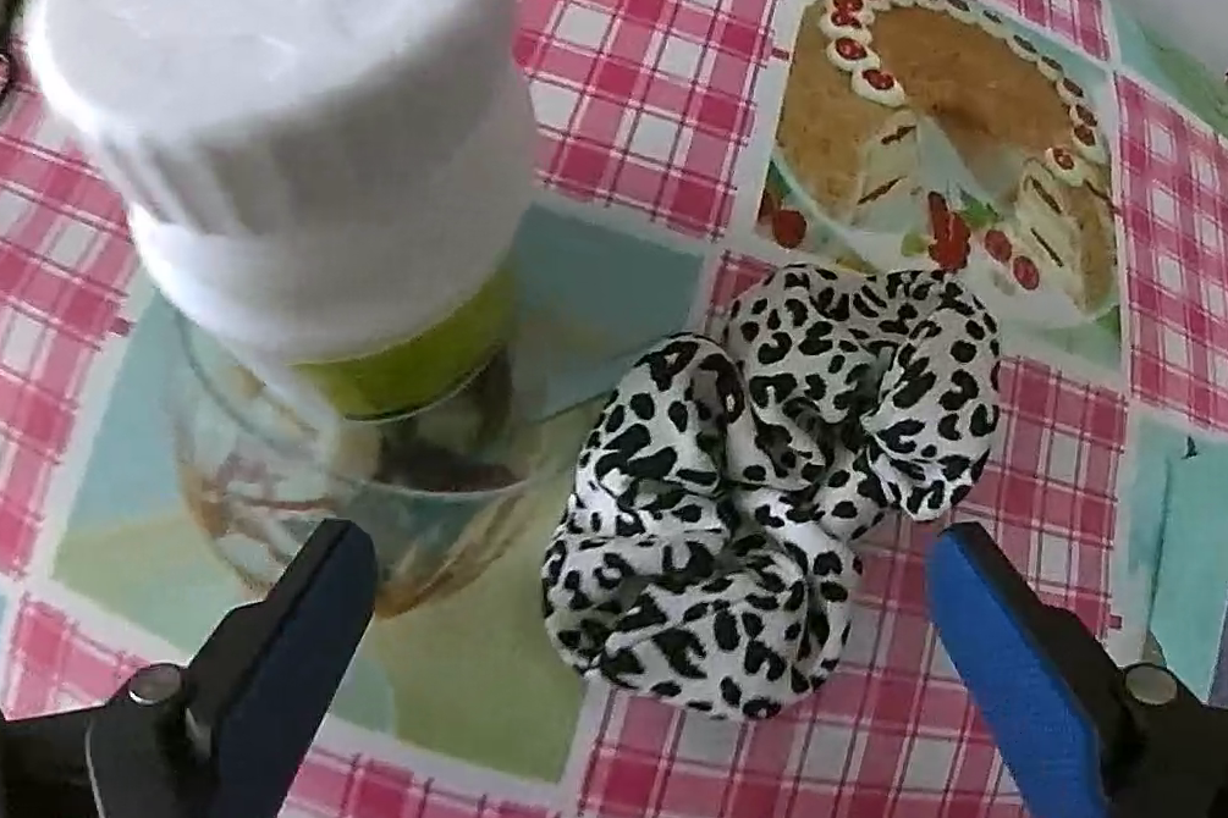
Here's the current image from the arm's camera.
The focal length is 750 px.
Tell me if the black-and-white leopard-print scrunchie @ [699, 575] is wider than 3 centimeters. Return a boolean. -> true
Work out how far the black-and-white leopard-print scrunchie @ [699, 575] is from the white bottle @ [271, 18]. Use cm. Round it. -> 10
